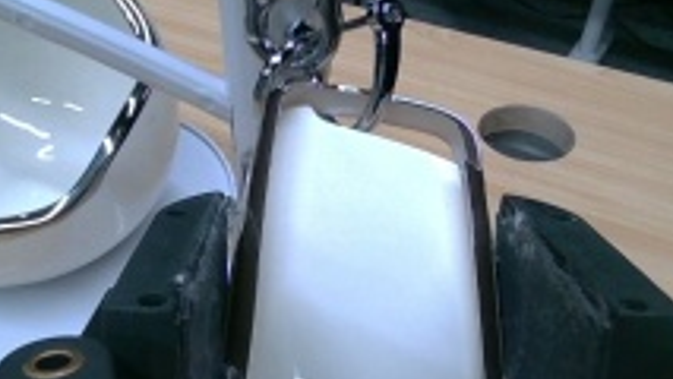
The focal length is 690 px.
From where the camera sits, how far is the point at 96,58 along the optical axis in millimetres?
132

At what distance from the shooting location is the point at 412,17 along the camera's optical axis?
183.4 centimetres

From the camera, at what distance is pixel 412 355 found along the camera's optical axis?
0.272 ft

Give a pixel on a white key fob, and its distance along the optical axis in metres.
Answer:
(364, 292), 0.087 metres

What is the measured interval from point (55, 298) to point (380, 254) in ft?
0.692

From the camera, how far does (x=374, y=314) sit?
0.281ft

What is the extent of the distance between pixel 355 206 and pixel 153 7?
419mm

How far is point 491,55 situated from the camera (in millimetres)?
428

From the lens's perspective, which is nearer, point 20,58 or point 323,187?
point 323,187

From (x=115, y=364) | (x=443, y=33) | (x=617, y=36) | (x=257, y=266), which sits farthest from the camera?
(x=617, y=36)

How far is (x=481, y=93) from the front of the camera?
0.397 metres

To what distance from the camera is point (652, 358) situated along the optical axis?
0.237 ft

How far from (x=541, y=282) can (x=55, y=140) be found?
26.3 cm

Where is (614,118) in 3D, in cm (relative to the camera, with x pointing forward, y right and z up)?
(38.0, 15.0, 3.8)

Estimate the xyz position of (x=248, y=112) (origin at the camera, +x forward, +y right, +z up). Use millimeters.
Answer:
(123, -16, 14)

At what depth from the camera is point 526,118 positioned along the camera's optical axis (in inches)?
15.24

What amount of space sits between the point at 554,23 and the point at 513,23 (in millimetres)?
104

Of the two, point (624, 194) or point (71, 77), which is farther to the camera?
point (624, 194)
